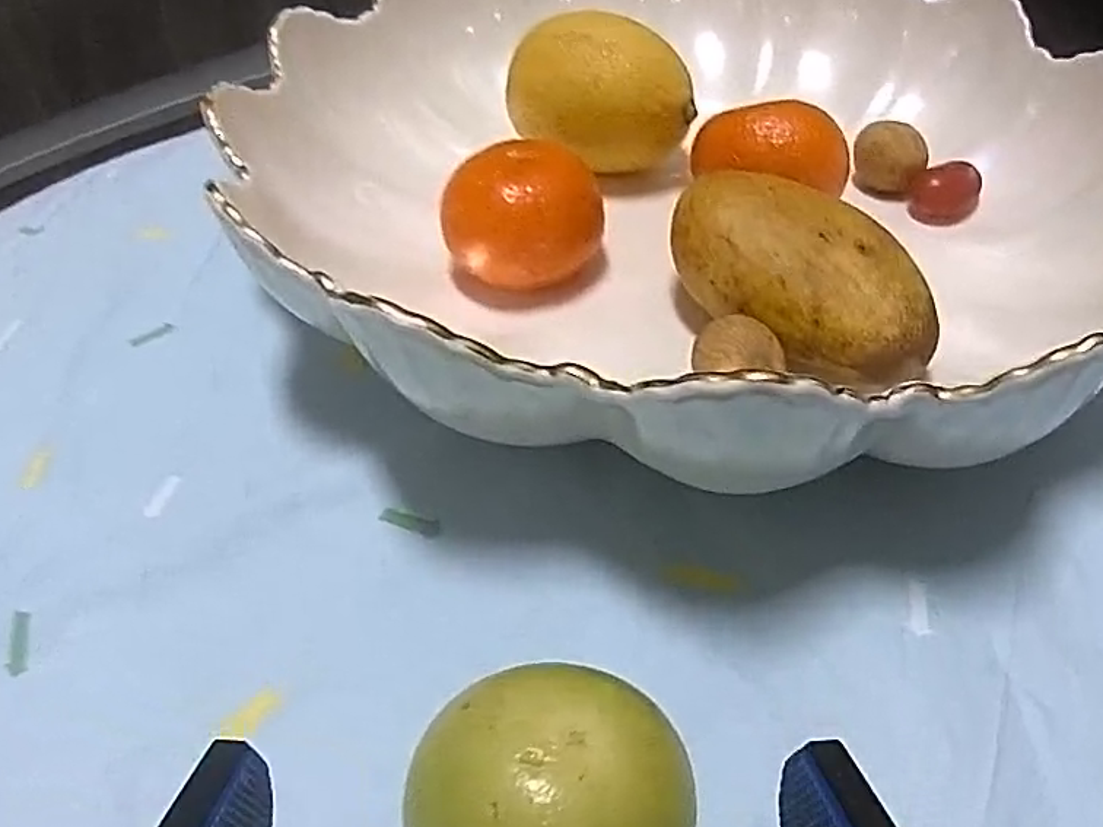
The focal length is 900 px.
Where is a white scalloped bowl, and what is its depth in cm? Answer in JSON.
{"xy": [1074, 264], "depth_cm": 21.9}
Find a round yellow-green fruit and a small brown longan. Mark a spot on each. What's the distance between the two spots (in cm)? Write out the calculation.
Round yellow-green fruit: at (547, 783), depth ≈ 12.2 cm
Small brown longan: at (887, 152), depth ≈ 25.9 cm
Difference in the image plane ≈ 19.7 cm
Depth difference = 25.9 − 12.2 = 13.7 cm
Total distance = √(difference in the image plane² + depth difference²) = √(19.7² + 13.7²) = 24.0 cm
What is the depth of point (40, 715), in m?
0.174
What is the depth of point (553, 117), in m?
0.256
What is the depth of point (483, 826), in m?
0.121
